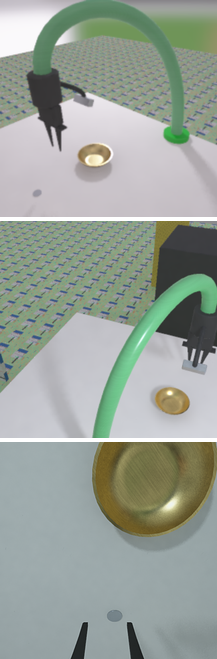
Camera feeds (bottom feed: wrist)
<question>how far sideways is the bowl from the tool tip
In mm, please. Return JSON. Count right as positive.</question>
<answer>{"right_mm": 47}</answer>
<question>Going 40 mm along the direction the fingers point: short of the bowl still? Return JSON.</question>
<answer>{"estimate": true}</answer>
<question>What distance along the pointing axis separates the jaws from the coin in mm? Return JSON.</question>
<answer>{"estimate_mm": 86}</answer>
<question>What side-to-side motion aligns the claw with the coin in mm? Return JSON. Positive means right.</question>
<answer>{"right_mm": 10}</answer>
